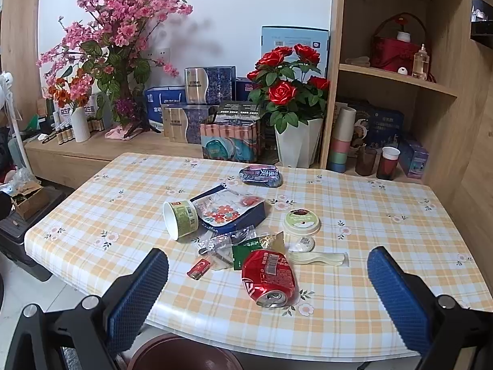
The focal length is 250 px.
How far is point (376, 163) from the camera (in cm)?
91.3
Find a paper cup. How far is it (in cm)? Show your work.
Pixel: (180, 219)
Edges: (176, 201), (185, 236)
Span in pixels = √((185 - 176)² + (236 - 201)²) = 36 px
True span ≈ 7.4 cm
Depth = focal length × true span / span in pixels = 250 × 7.4 / 36 = 51.4 cm
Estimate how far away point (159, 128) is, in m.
1.17
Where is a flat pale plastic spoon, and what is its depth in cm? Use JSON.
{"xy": [318, 258], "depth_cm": 47.7}
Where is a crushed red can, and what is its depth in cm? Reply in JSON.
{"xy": [268, 276], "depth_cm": 40.9}
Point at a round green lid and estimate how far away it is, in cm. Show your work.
Pixel: (301, 222)
Edges: (283, 222), (320, 222)
Span in pixels = 320 - 283 = 37 px
True span ≈ 8.6 cm
Depth = focal length × true span / span in pixels = 250 × 8.6 / 37 = 58.1 cm
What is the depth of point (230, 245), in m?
0.47
